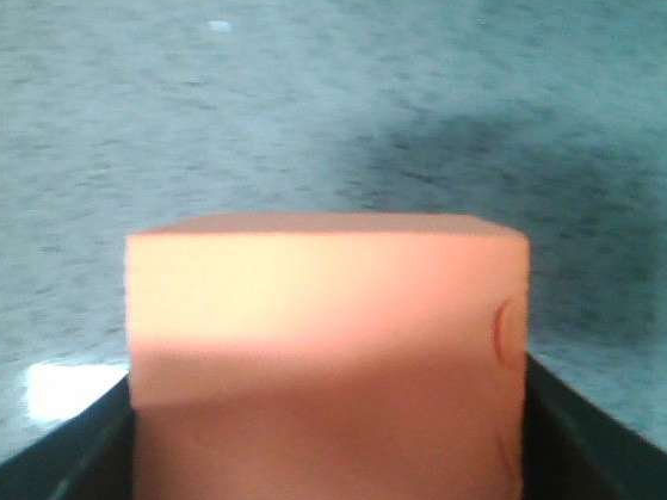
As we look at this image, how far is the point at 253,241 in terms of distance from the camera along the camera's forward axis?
0.09 meters

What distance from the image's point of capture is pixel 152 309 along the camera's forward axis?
0.09 m

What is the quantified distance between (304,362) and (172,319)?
21 mm

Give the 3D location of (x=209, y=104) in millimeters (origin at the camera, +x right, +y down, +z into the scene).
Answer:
(-45, -53, 213)

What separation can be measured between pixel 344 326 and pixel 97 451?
0.118 feet

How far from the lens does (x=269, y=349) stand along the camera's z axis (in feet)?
0.29

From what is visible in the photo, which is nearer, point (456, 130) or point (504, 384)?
point (504, 384)

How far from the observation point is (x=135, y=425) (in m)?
0.09

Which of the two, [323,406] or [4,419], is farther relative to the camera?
[4,419]

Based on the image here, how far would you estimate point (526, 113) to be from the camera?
0.677 ft

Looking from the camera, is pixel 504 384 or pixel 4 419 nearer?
pixel 504 384

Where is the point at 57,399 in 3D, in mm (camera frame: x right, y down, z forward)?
(-101, 55, 220)

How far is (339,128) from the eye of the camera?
0.691 ft

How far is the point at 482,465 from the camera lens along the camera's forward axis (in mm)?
73

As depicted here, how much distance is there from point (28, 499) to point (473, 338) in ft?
0.20

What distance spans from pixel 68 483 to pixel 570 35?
20.4cm

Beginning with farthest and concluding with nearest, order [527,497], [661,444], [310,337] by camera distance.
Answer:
[661,444], [310,337], [527,497]

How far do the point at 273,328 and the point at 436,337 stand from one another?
0.02m

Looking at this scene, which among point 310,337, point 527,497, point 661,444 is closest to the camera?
point 527,497

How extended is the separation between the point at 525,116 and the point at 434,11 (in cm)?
4.9

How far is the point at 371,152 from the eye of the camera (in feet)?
0.69

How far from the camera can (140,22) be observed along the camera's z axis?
213 mm

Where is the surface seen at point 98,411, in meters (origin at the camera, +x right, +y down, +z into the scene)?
(-0.034, 0.023, 0.086)
